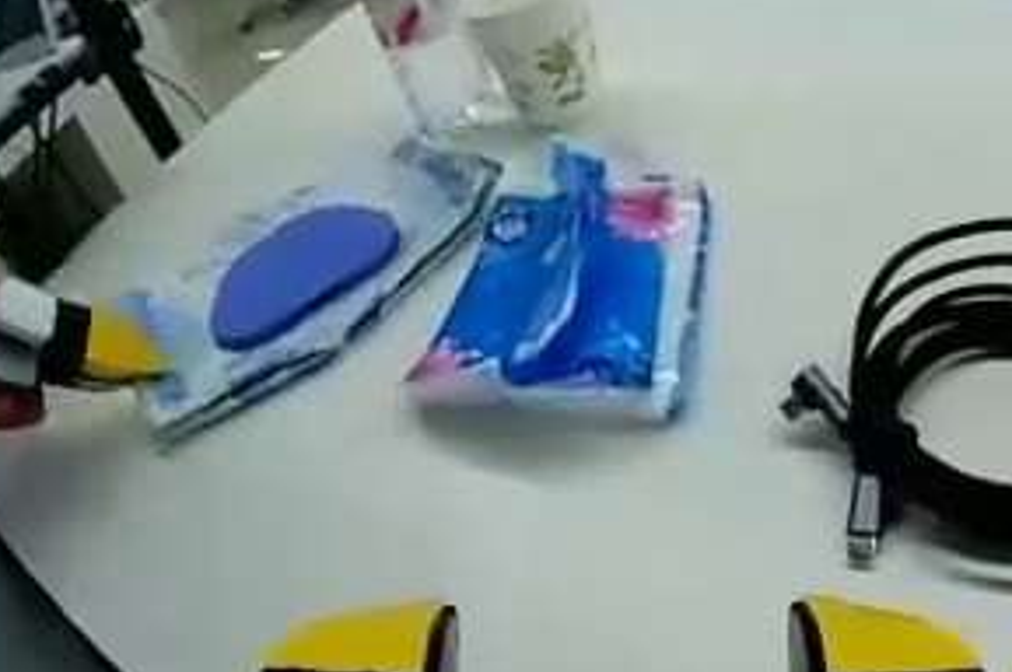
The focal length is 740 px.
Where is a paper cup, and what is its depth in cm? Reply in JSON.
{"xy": [534, 15], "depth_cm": 37.2}
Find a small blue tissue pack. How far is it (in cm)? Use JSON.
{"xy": [572, 316], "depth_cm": 26.7}
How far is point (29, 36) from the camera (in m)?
0.491
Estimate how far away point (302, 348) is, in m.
0.320
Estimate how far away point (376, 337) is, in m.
0.323
